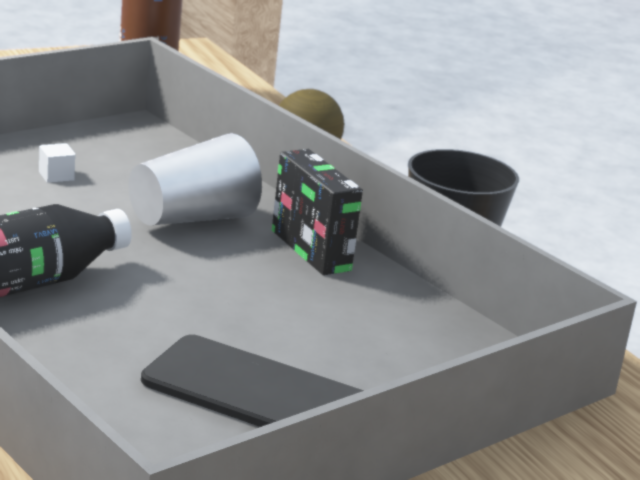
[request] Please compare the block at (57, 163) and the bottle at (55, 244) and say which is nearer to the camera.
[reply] The bottle
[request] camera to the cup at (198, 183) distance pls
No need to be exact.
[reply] Roughly 1129 mm
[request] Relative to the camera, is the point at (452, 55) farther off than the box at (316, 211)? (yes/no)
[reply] Yes
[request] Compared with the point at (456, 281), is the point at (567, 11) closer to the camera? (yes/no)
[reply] No
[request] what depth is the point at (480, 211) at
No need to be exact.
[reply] Roughly 1120 mm
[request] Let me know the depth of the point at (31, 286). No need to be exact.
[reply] Roughly 1024 mm
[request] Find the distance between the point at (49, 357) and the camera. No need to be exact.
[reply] Roughly 962 mm
